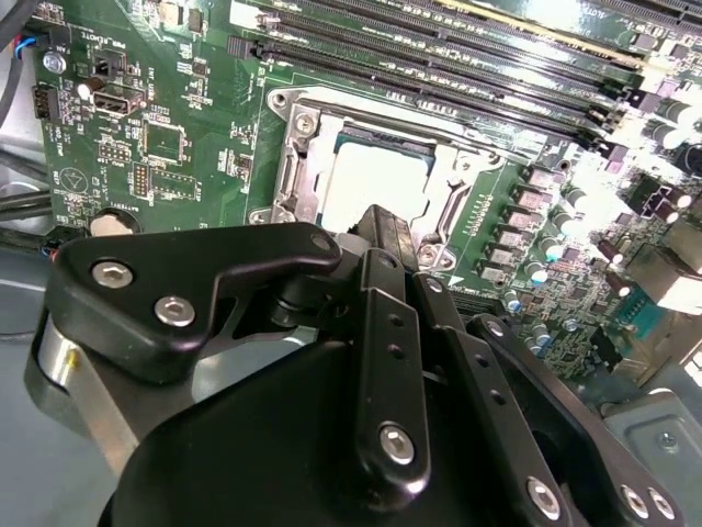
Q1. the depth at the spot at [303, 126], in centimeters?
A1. Around 17.8 cm.

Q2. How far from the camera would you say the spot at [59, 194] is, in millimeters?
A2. Around 202 mm.

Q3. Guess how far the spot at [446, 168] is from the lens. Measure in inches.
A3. Around 7.4 in.

